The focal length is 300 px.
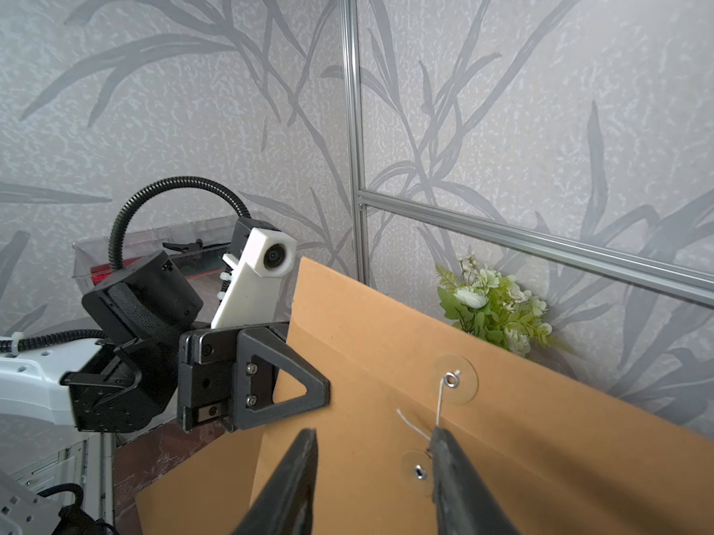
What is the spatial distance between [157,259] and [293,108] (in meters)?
0.607

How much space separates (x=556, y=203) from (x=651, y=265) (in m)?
0.158

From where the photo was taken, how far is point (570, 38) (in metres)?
0.430

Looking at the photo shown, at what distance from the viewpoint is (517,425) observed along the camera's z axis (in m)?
0.128

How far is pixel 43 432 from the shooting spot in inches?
25.62

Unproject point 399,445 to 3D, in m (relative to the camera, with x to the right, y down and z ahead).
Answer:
(0.024, 0.092, 0.166)

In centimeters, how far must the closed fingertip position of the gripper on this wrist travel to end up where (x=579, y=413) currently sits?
8.5

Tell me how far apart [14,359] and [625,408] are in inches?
17.08

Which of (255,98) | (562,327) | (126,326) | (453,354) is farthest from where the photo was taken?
(255,98)

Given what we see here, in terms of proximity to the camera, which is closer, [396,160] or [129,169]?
[129,169]

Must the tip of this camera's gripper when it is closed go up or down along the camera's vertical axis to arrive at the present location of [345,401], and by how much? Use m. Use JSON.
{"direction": "down", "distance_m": 0.026}

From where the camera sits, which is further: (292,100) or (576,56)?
(292,100)

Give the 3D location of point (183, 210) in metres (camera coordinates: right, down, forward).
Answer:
(-0.379, -0.117, 0.680)

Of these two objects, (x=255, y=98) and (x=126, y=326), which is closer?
(x=126, y=326)

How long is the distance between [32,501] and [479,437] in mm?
564

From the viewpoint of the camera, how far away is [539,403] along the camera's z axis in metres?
0.123

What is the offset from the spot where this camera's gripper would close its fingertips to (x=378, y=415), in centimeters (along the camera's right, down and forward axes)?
(0.7, 2.9, 7.8)

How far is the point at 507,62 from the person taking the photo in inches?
19.99

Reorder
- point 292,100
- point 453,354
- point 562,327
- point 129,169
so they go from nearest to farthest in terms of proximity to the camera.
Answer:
point 453,354 → point 562,327 → point 129,169 → point 292,100

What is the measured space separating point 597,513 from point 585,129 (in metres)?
0.513

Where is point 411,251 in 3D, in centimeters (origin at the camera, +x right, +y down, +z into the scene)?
(15.2, -4.1, 82.9)

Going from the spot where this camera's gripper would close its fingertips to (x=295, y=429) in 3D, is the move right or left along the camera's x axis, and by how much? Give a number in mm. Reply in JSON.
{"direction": "left", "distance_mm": 48}

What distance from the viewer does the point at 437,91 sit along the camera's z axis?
2.062ft

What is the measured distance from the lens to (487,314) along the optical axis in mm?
506

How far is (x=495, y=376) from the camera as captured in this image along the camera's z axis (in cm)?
13.4

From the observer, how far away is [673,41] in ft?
1.160

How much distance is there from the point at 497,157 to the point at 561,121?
115mm
